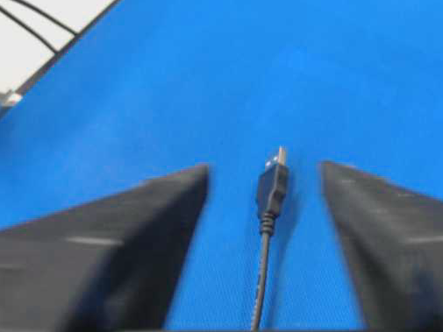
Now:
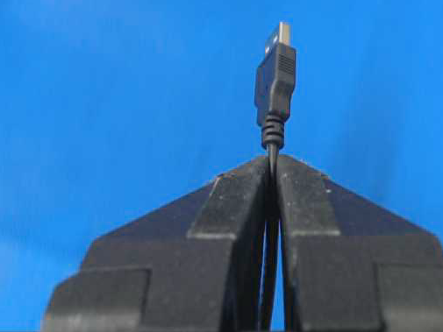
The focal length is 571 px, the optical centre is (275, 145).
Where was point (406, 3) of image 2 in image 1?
hidden
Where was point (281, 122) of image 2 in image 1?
moved
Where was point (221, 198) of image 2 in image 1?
on the gripper
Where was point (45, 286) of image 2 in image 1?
out of view
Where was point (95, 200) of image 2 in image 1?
out of view
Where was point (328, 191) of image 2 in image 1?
on the gripper
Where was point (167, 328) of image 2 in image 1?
on the gripper
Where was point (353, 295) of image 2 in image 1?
on the gripper
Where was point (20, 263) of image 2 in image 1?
out of view
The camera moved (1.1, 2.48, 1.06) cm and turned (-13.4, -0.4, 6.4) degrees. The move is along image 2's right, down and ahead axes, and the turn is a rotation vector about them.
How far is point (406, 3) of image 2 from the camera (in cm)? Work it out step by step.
In image 1: hidden, so can't triangulate
Estimated depth ≈ 27.3 cm
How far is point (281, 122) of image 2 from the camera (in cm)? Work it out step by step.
In image 1: it moved, so can't triangulate
Estimated depth ≈ 14.9 cm
